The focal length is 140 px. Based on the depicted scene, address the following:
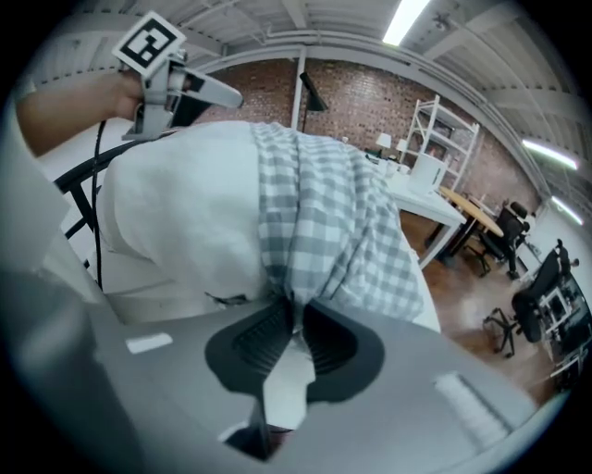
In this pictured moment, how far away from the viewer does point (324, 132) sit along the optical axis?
7.522ft

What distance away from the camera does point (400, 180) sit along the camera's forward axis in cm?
80.1

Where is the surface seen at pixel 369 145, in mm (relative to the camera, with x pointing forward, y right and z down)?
(2206, 1336, -1583)

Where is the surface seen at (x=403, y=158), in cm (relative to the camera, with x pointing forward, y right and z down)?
(208.4, 199.1, -135.3)

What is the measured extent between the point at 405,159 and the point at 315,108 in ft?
8.164

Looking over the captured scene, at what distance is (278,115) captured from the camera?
7.461 ft

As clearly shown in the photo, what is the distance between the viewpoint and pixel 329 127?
220.8 cm

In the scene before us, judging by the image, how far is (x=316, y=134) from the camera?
2.343 metres

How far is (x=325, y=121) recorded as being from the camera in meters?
2.168

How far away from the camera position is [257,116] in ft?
7.724

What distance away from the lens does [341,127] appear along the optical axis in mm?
2153

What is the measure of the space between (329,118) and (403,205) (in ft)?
8.000
